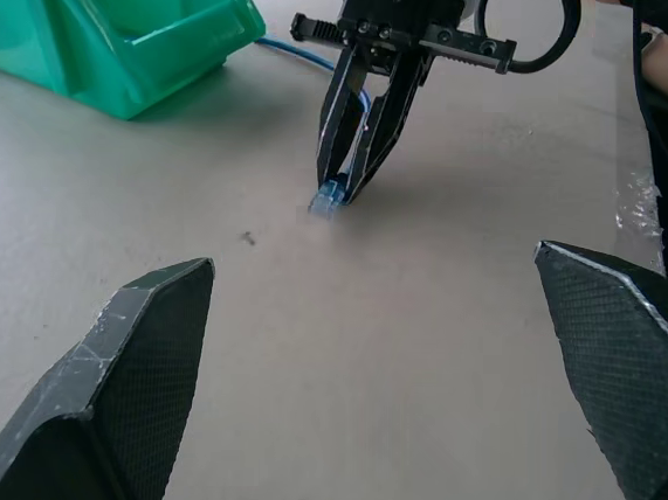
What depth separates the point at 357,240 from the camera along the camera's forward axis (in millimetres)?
212

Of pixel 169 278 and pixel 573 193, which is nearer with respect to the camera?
pixel 169 278

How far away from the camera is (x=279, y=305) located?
0.181 meters

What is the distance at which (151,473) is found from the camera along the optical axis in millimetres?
71

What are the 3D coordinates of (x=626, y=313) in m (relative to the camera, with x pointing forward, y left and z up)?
(0.072, -0.046, -0.010)

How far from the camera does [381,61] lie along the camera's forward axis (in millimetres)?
217

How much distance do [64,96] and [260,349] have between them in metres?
0.204

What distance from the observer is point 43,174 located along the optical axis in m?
0.221

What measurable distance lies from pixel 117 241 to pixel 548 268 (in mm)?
169

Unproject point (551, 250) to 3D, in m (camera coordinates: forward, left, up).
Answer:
(0.096, -0.045, 0.000)

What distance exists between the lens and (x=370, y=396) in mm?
157

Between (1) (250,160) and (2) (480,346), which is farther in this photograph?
(1) (250,160)

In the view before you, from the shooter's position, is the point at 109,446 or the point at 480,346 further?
the point at 480,346

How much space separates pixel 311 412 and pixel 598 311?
0.099 meters

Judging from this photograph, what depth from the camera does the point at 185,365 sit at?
3.33 inches

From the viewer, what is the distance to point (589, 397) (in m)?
0.082

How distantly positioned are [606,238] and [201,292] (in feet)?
0.694
